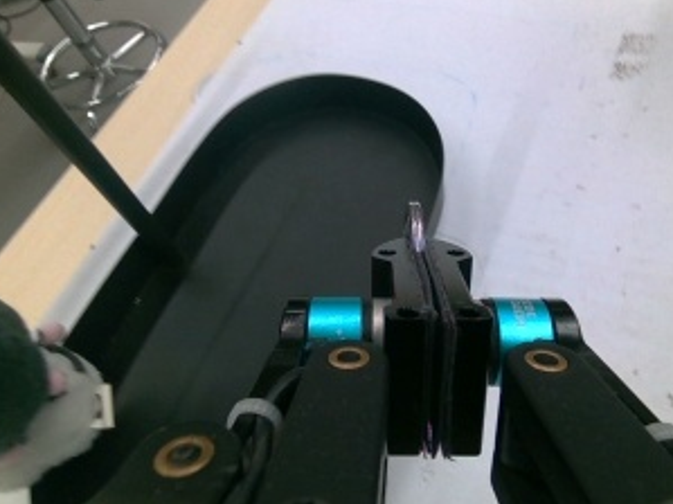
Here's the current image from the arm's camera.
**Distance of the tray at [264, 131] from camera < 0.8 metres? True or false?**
true

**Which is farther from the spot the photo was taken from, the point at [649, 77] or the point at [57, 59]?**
the point at [57, 59]

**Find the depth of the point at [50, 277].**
approximately 0.325 metres

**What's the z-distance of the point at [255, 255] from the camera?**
approximately 0.294 metres

